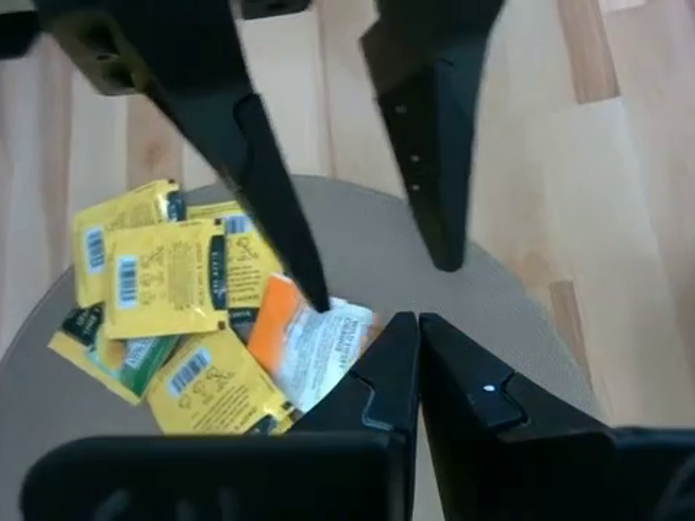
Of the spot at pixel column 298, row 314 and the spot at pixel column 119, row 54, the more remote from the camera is the spot at pixel column 298, row 314.
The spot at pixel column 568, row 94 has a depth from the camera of 25.2cm.
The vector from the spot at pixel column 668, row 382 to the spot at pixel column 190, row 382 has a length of 24.4cm.
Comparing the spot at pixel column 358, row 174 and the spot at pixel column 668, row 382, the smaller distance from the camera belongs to the spot at pixel column 668, row 382.
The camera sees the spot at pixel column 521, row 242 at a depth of 24.3cm.
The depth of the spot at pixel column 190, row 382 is 26.5cm.
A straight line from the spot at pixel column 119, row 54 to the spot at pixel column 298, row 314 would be 18.0cm long.
